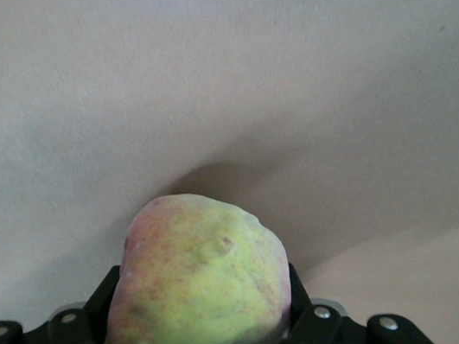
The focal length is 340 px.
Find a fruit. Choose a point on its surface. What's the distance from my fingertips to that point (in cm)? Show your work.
Where the fingertips would meet: at (203, 276), depth ≈ 16.4 cm
Fruit: at (202, 293), depth ≈ 10.1 cm
Ahead = object depth - fingertip depth = 10.1 - 16.4 = -6.3 cm
Right of the fingertips ≈ 0.4 cm
Down from the fingertips ≈ -1.7 cm
Total distance = √(ahead² + right² + down²) = √((-6.3)² + 0.4² + (-1.7)²) = 6.5 cm
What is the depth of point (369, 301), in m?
0.174
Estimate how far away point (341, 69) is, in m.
0.141
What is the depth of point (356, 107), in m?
0.146
